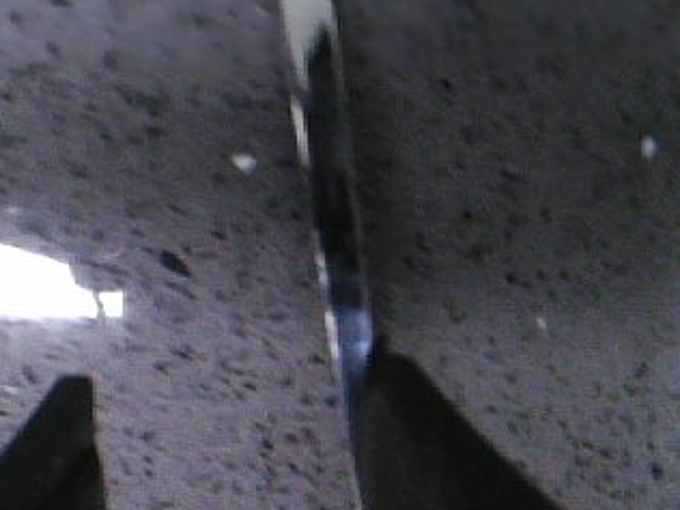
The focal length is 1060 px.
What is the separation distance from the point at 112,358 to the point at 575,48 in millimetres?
100

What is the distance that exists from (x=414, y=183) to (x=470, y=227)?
13 mm

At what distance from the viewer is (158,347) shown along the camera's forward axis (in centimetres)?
19.4

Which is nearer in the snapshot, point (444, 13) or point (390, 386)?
point (390, 386)

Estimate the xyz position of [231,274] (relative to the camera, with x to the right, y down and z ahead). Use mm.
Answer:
(-20, 4, 193)

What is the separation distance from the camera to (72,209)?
0.608ft

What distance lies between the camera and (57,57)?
178 mm

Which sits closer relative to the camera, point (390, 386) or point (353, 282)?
point (390, 386)

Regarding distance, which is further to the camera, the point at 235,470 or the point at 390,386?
the point at 235,470

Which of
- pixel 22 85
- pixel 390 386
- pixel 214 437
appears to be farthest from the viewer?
pixel 214 437

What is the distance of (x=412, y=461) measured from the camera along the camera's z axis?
94mm

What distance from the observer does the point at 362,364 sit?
0.655 feet

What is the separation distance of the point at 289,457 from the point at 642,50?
98 mm

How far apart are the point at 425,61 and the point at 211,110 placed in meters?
0.039

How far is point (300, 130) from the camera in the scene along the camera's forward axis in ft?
0.616

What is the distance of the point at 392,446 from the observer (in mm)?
99

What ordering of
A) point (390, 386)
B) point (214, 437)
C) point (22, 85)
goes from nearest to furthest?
point (390, 386) < point (22, 85) < point (214, 437)

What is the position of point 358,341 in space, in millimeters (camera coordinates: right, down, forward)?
(3, 16, 198)

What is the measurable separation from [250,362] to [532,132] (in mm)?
66

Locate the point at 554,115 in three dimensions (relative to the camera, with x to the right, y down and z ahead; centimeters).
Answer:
(3.8, -2.5, 19.4)

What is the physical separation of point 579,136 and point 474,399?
5.2cm

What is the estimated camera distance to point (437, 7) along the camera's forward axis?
0.187 metres

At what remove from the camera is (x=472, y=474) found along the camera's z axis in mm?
92
